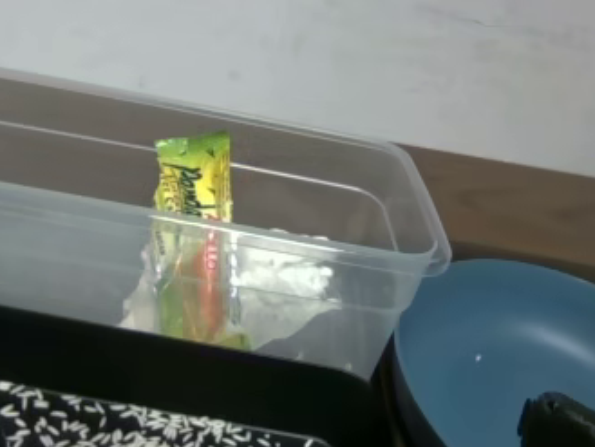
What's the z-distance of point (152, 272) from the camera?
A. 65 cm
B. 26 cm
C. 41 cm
B. 26 cm
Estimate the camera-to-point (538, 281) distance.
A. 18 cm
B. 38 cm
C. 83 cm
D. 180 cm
B. 38 cm
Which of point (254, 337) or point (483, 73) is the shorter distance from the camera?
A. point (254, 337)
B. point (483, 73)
A. point (254, 337)
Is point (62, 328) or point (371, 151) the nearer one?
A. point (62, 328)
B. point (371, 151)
A. point (62, 328)
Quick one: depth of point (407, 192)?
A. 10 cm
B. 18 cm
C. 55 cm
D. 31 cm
D. 31 cm
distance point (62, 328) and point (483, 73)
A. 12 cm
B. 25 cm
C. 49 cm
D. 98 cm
C. 49 cm
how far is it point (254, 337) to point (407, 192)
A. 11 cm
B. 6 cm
A. 11 cm
